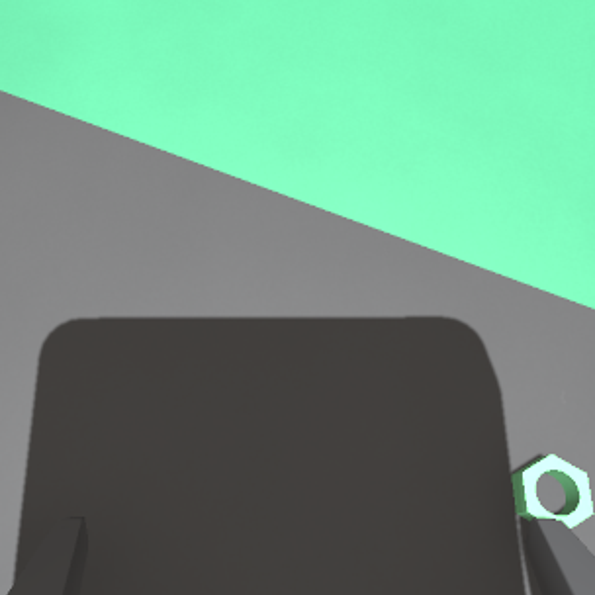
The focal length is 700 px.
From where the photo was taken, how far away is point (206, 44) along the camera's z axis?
0.14m

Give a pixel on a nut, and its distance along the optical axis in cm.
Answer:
(570,484), 11.4 cm

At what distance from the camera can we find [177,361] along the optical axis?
11.9 cm

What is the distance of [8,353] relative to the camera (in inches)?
4.61

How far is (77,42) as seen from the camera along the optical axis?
140 mm

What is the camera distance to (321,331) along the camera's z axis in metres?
0.12

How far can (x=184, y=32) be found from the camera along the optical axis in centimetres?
14.2

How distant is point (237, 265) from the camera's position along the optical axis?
0.12m
